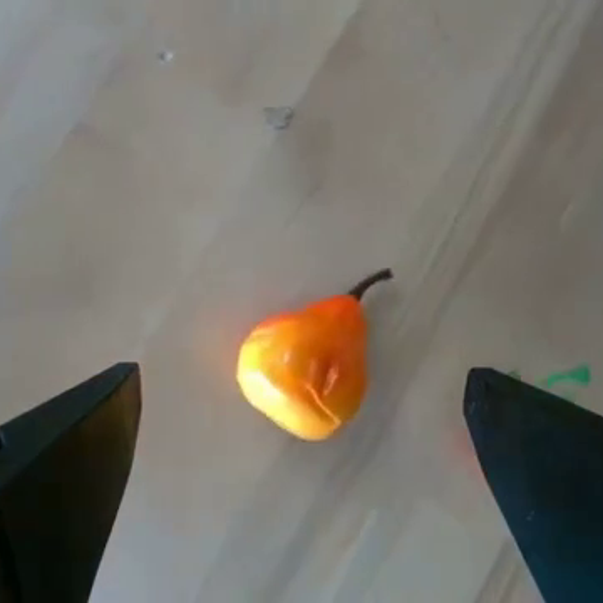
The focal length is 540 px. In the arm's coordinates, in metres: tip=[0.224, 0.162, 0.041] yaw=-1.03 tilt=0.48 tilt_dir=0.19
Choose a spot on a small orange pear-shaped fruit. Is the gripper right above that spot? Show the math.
Small orange pear-shaped fruit: at (307, 369)
Where the gripper would land: (294, 397)
Error right in the image ≈ 0.002 m
Error up in the image ≈ 0.006 m
Image right, in the arm's axes = (cos(yaw), sin(yaw)) = (cos(-1.03), sin(-1.03)) = (0.515, -0.857)
Image up, in the arm's axes = (-sin(yaw), cos(yaw)) = (0.857, 0.515)
Move = error right · image right + error up · image up = 0.002 · (0.515, -0.857) + 0.006 · (0.857, 0.515) = (0.006, 0.001) m
New position = tip + move = (0.224, 0.162) + (0.006, 0.001) = (0.230, 0.163) m
Distance to move = √(0.006² + 0.001²) = 0.006 m
Lined up (within 0.02 m)? 0.006 < 0.02, so yes
